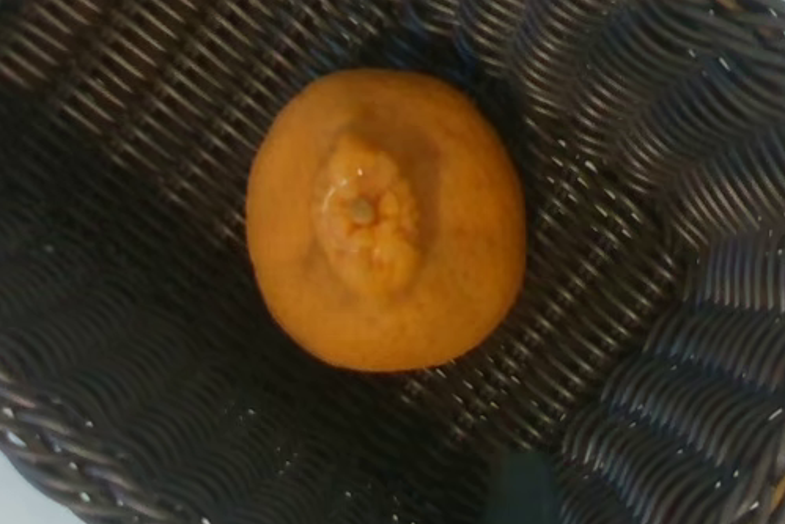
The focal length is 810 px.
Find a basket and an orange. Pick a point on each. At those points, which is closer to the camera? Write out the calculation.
Basket: pixel (713, 331), depth ≈ 27.8 cm
Orange: pixel (387, 222), depth ≈ 24.0 cm
Depths: 24.0 < 27.8
Closer to the camera: orange
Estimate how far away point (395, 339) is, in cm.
26.2
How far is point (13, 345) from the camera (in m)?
0.249
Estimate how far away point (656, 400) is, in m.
0.281
